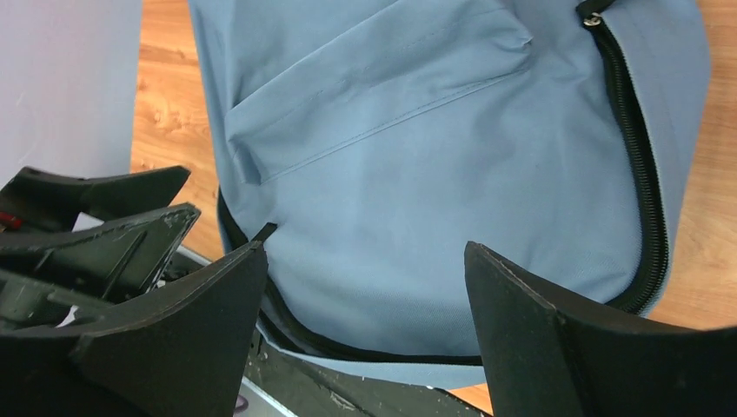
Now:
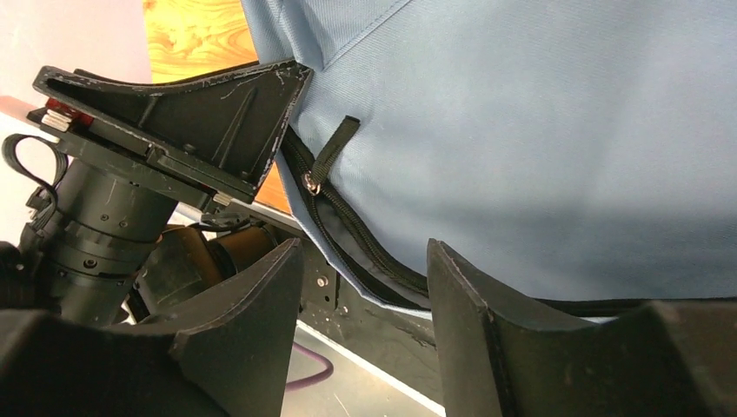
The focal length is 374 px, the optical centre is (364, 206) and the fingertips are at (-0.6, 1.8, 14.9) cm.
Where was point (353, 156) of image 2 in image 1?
[273, 244]
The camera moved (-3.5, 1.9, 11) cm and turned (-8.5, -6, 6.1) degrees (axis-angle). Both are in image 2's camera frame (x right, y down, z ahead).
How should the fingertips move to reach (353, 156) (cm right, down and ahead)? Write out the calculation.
Match in image 1: (273, 244)
Lens distortion: small
Corrected for the turn = (273, 244) rotated by (8.5, 6, -6.1) degrees = (315, 195)
Shift in y = 195 − 156 = 39 px
Pixels from centre = 195 − 206 = -11 px
Depth = (focal length × move down − pixels from centre × move ahead) / shift = (374 × 1.9 − (-11) × 11) / 39 = (710.6 − (-121)) / 39 = 831.6 / 39 = 21.3 cm
Right of the camera = (x − centre x) × depth / focal length = (353 − 364) × 21.3 / 374 = -0.6 cm
Down from the camera = (y − centre y) × depth / focal length = (156 − 206) × 21.3 / 374 = -2.8 cm
From the fingertips = (right, down, depth) − fingertips = (-0.6, -2.8, 21.3) − (-0.6, 1.8, 14.9) = (0.0, -4.6, 6.4) cm
Between the fingers? no
